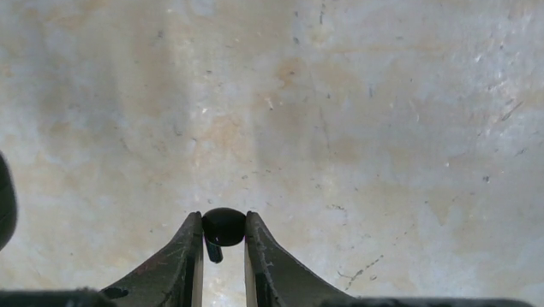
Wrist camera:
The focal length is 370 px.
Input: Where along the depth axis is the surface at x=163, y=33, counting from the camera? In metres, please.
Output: 0.194 metres
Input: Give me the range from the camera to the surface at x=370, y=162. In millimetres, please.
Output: 191 millimetres
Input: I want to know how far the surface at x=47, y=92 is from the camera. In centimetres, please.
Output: 22.5 centimetres
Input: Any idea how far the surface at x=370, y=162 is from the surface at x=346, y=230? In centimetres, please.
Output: 4.1 centimetres
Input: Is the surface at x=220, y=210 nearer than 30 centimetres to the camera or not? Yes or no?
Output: yes
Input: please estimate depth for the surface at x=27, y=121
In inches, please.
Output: 9.3 inches
